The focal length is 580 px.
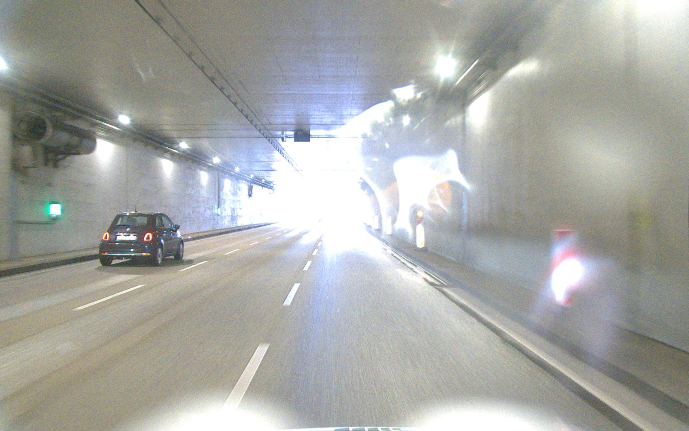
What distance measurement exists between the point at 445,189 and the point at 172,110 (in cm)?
1044

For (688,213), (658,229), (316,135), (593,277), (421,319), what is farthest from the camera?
(316,135)

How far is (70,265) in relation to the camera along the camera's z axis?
15.5m

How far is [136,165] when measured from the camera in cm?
2576

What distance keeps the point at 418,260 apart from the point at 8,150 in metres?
12.4

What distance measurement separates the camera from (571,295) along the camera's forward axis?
8.25 meters

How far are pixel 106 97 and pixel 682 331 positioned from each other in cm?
1801

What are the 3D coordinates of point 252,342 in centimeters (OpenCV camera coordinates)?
(-115, 146, 681)

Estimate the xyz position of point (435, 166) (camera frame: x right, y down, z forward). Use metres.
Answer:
(3.14, -1.59, 21.27)

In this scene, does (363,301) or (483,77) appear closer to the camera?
(363,301)

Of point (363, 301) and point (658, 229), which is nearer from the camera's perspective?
point (658, 229)

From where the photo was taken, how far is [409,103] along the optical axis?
20.4 metres

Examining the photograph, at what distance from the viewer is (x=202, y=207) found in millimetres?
38393

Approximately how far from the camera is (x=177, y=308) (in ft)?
29.9

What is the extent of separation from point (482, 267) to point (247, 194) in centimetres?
4606

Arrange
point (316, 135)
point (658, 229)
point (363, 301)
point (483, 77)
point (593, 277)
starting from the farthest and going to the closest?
point (316, 135) > point (483, 77) > point (363, 301) > point (593, 277) > point (658, 229)

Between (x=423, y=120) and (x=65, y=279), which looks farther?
(x=423, y=120)

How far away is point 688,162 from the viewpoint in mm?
5985

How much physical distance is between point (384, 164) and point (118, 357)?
34.4m

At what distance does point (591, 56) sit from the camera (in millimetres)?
8192

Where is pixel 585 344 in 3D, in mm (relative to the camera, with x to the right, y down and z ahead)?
(2543, 1367, 6249)

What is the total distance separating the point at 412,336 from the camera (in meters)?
7.23

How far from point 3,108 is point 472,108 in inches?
493
